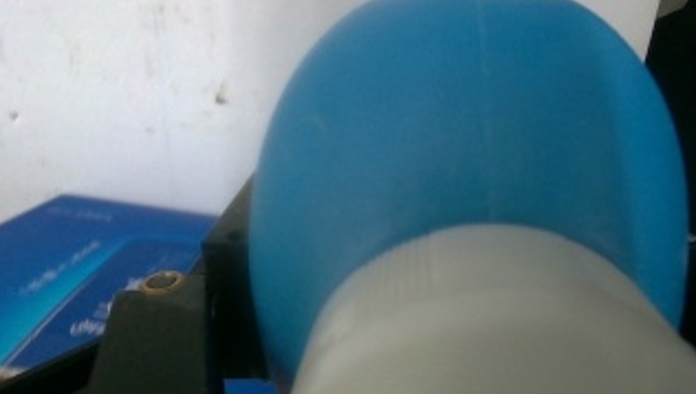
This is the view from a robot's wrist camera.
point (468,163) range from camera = 0.078 m
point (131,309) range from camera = 0.082 m
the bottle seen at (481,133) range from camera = 0.078 m
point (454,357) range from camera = 0.053 m
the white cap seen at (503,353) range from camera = 0.052 m
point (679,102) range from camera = 0.366 m
